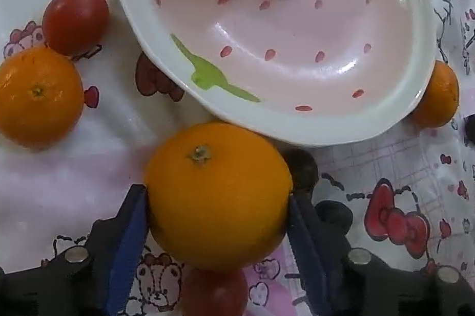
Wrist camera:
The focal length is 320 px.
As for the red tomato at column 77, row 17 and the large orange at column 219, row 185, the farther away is the red tomato.
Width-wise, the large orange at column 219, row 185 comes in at 2.0 inches.
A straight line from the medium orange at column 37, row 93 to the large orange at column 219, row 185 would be 3.1 inches long.
